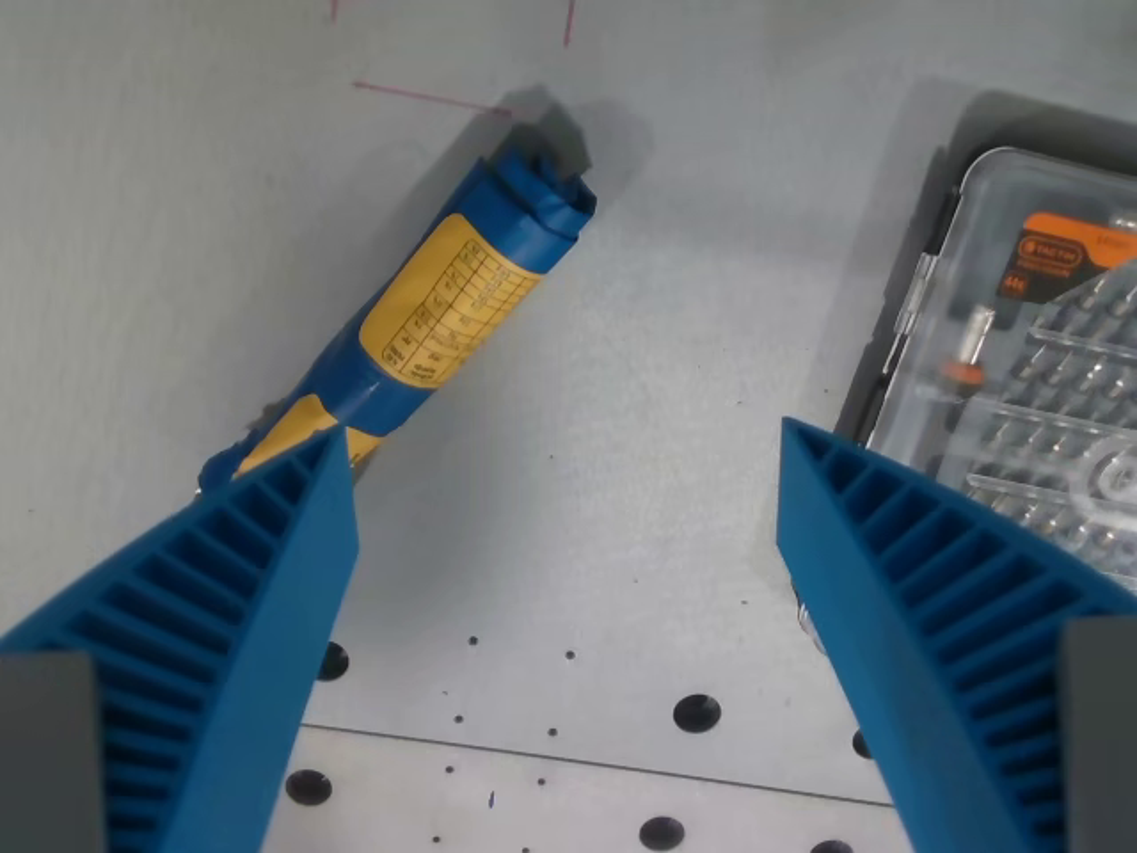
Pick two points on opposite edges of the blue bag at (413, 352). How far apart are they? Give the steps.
Actual size ≈ 3.1 cm
Edge pixels: (365, 309), (445, 381)
Size in the image = √((445 − 365)² + (381 − 309)²) = 108 px
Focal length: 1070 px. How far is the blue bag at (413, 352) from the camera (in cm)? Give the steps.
Depth = focal length × actual size ÷ size in the image = 1070 × 3.1 ÷ 108 = 30.7 cm
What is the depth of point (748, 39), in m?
0.305
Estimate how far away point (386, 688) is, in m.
0.406
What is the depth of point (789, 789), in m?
0.431
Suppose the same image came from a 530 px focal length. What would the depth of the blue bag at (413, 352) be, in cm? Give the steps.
Depth = focal length × actual size ÷ size in the image = 530 × 3.1 ÷ 108 = 15.2 cm
